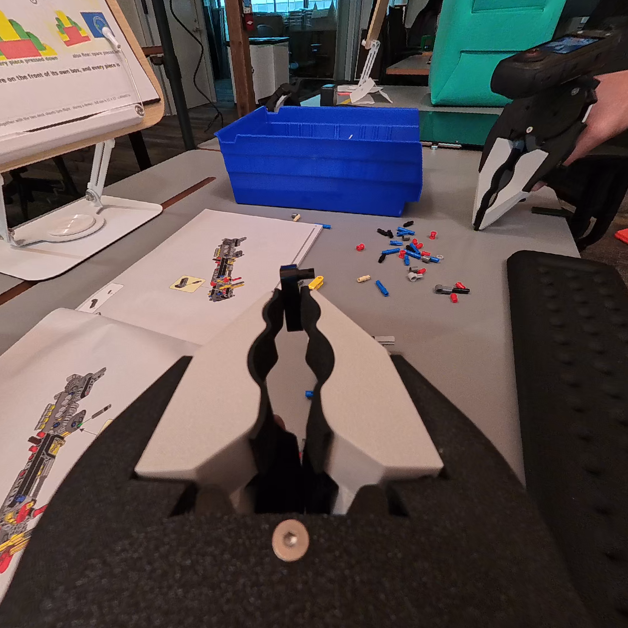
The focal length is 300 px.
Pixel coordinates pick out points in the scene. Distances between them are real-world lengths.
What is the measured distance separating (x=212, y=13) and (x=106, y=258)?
6.70 meters

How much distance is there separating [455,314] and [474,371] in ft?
0.23

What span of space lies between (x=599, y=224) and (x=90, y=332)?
53.79 inches

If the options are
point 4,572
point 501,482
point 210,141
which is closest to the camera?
point 501,482

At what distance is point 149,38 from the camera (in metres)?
3.96

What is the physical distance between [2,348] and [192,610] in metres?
0.35

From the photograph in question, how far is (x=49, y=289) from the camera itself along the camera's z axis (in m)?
0.33

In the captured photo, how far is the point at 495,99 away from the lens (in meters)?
1.08

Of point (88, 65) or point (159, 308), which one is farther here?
point (88, 65)

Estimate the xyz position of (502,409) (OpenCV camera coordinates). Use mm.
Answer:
(138, 73, 232)

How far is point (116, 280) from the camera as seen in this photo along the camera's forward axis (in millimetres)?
337

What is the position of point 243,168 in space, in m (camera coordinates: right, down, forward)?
(-0.109, -0.215, 0.462)

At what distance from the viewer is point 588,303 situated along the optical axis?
0.967 ft

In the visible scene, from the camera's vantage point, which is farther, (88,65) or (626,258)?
(626,258)

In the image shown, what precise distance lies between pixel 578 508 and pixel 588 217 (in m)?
1.13

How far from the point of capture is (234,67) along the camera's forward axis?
3854mm

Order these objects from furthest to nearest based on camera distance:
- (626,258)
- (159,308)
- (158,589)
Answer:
(626,258)
(159,308)
(158,589)

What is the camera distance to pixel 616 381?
0.23 meters

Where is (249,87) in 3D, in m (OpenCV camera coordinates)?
(-0.849, -2.833, 3.951)

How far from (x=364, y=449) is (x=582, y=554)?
17.0cm

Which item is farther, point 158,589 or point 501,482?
point 501,482

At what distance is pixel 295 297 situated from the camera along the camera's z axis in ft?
0.47

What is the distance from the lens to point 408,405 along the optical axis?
0.08m
